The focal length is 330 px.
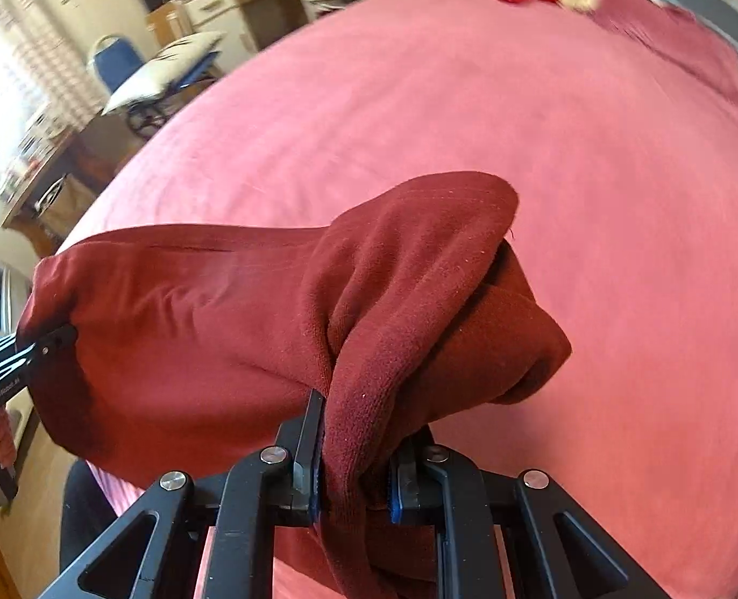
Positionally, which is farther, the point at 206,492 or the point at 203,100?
the point at 203,100

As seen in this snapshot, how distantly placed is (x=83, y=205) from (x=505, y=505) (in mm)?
2057

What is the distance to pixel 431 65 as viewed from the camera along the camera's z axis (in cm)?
64.5

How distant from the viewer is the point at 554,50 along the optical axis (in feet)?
2.172

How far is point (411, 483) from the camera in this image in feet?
0.242

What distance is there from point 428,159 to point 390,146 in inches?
2.83

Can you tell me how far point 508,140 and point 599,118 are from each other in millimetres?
276

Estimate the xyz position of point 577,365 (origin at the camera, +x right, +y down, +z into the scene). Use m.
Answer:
(0.235, 0.073, 0.315)

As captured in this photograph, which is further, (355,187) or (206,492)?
(355,187)

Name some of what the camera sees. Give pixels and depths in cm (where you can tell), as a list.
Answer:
- bed (513, 101): 54.2 cm
- garment (201, 328)

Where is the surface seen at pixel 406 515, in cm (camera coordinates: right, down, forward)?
(1.0, 5.2, 6.8)

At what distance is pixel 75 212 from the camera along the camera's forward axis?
4.011ft

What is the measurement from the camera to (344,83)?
65.2cm

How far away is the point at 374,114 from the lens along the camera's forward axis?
22.38 inches

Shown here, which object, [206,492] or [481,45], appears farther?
[481,45]

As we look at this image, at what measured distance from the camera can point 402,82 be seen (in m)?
0.618

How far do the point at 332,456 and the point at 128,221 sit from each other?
752mm

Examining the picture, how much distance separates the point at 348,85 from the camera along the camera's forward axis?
0.648 metres
